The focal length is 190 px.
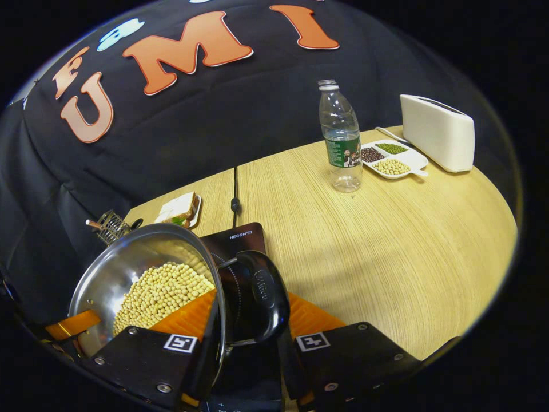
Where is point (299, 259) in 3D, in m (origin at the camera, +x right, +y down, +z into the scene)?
(0.037, 0.083, 0.242)

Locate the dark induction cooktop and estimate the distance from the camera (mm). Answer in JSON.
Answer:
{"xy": [238, 237], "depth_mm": 234}

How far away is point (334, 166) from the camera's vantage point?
11.74 inches

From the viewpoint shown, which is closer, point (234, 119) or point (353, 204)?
point (353, 204)

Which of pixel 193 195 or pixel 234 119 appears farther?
pixel 234 119

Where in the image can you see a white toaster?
(436, 133)

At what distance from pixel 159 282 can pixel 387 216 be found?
1.112 ft

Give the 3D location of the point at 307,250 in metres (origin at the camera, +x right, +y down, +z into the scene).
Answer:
(0.048, 0.071, 0.250)

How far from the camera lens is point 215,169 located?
1.826 ft

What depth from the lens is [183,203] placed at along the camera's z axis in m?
0.364

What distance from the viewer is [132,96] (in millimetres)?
323

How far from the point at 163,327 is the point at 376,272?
0.229m

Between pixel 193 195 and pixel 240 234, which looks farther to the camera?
pixel 193 195

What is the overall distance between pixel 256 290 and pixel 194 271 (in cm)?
11.1

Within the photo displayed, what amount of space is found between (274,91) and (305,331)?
585mm

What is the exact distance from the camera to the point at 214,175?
1.750ft

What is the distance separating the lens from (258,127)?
1.643 feet

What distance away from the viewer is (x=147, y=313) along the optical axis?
135 mm

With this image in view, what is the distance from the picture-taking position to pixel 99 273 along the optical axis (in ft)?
0.484

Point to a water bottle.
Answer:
[341, 137]
